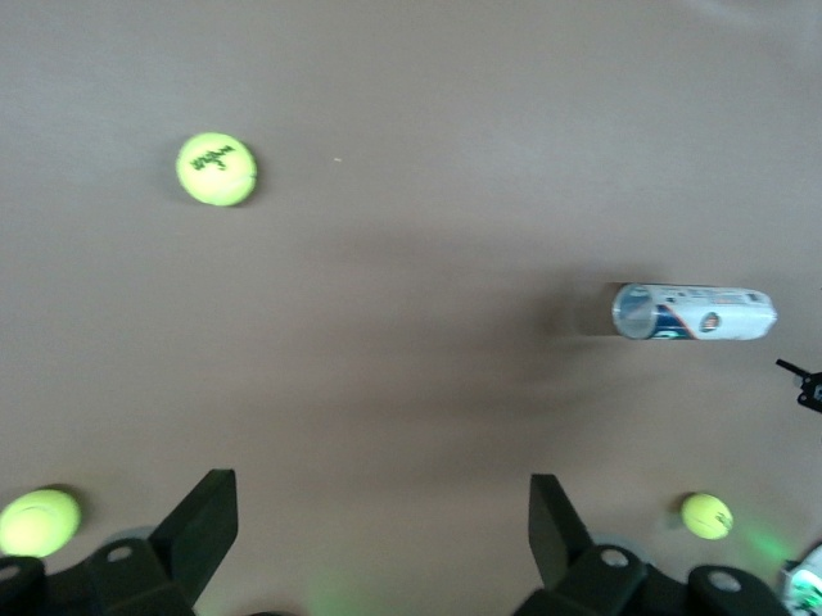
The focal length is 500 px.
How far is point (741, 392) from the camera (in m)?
0.797
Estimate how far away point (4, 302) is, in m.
0.489
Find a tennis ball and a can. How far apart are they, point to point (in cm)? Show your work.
Tennis ball: at (215, 166), depth ≈ 45.4 cm
Can: at (646, 311), depth ≈ 54.9 cm
Difference across the image ≈ 45.9 cm
Depth difference = 54.9 - 45.4 = 9.5 cm
Distance = √(difference across the image² + depth difference²) = √(45.9² + 9.5²) = 46.9 cm
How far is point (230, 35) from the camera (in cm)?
48.5
